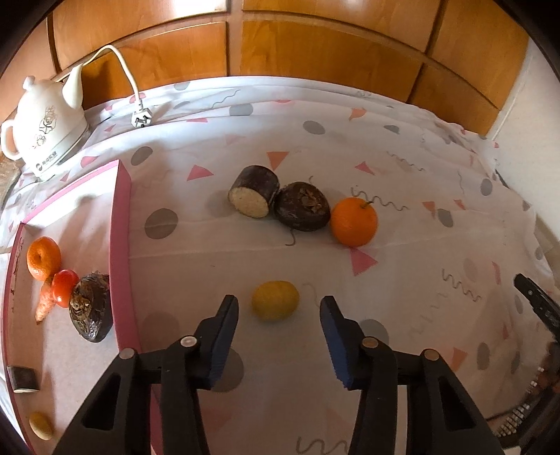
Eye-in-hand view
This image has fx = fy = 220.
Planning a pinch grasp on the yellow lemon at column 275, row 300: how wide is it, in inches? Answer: Approximately 1.2 inches.
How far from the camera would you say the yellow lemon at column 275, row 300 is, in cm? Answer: Approximately 12.1 centimetres.
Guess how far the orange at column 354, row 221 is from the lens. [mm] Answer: Approximately 148 millimetres.
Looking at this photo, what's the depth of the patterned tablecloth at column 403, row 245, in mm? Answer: Approximately 177 millimetres.
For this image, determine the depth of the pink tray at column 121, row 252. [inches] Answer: Approximately 5.0 inches.
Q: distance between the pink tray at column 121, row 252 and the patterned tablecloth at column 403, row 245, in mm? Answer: Approximately 236 millimetres.
